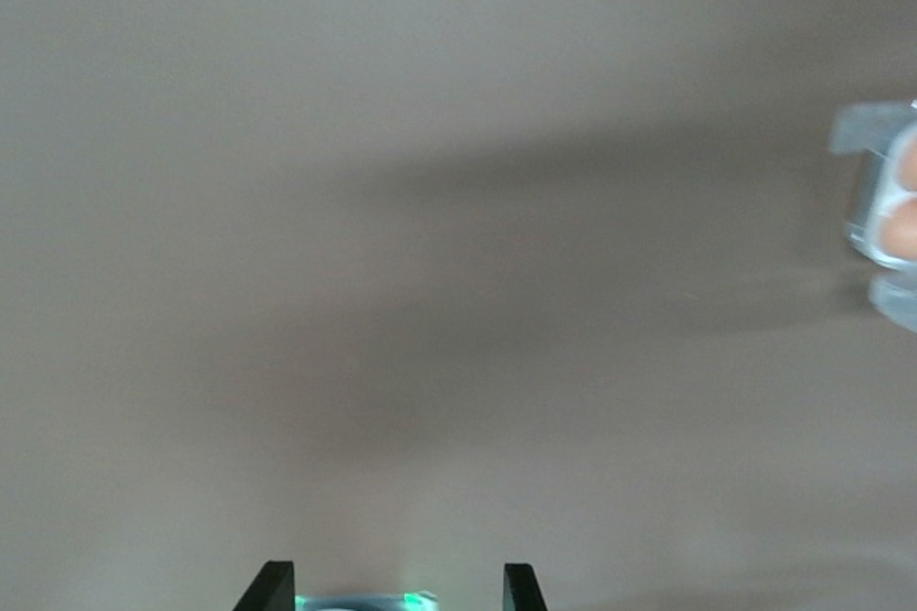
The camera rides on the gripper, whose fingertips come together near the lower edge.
The gripper's remaining advance to be level with the brown egg at x=891, y=233 is 24.6 centimeters.
For the TCP to aim directly at the brown egg at x=891, y=233, the required in-plane correction is 32.1 centimeters to the right and 13.3 centimeters up.
